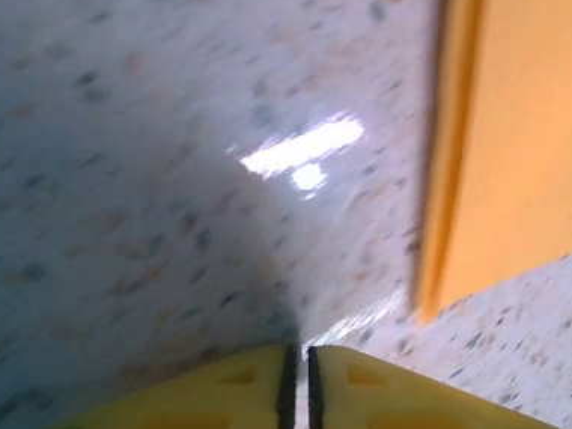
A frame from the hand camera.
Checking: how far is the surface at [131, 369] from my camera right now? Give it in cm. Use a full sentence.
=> In this image, the depth of the surface at [131, 369] is roughly 8.2 cm.
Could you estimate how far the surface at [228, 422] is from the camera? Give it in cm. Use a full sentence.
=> In camera coordinates, the surface at [228, 422] has a depth of 7.0 cm.
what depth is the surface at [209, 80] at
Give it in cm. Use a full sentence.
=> The depth of the surface at [209, 80] is 6.9 cm.
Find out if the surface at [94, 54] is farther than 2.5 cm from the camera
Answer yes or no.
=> Yes
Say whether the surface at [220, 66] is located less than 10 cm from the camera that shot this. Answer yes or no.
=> Yes
